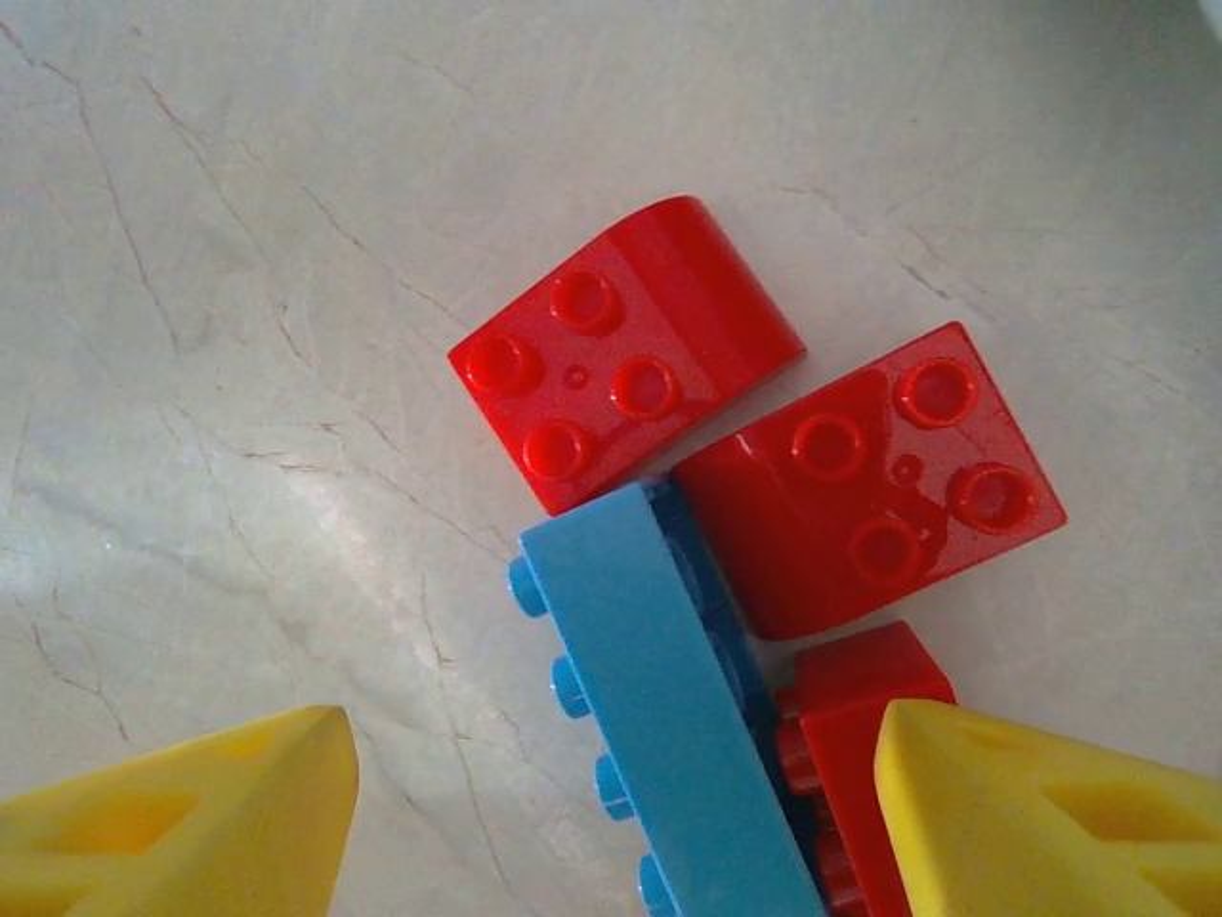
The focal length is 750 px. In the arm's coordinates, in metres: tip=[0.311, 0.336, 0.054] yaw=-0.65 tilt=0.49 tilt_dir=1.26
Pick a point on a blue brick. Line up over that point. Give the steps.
Blue brick: at (659, 663)
Where the gripper would land: (624, 721)
Offset right in the picture ≈ 0.005 m
Offset up in the picture ≈ 0.008 m
Picture right, in the arm's axes = (cos(yaw), sin(yaw)) = (cos(-0.65), sin(-0.65)) = (0.796, -0.605)
Picture up, in the arm's axes = (-sin(yaw), cos(yaw)) = (0.605, 0.796)
Move = offset right × picture right + offset up × picture up = 0.005 × (0.796, -0.605) + 0.008 × (0.605, 0.796) = (0.009, 0.003) m
Goal = tip + move = (0.311, 0.336) + (0.009, 0.003) = (0.320, 0.339) m
Length of the move = √(0.009² + 0.003²) = 0.009 m
Lined up already (within 0.02 m)? 0.009 < 0.02, so yes
